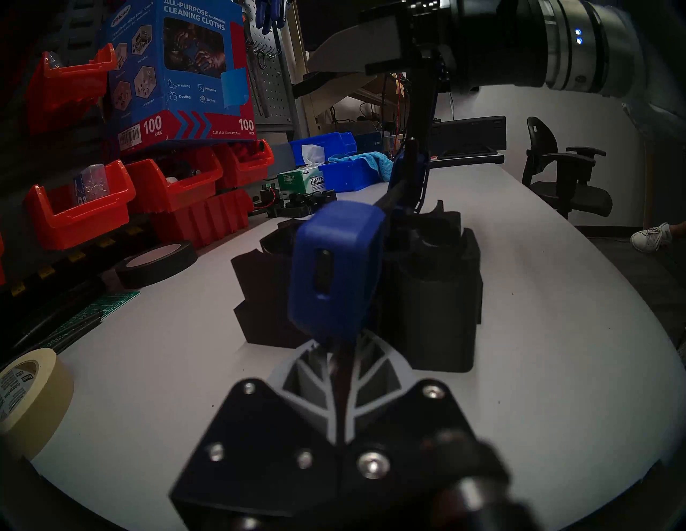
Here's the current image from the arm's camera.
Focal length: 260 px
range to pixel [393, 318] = 11.7 centimeters
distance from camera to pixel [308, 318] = 8.7 centimeters
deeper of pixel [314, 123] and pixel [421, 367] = pixel [314, 123]
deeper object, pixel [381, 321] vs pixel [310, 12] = pixel [310, 12]
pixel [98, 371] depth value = 15.6 centimeters
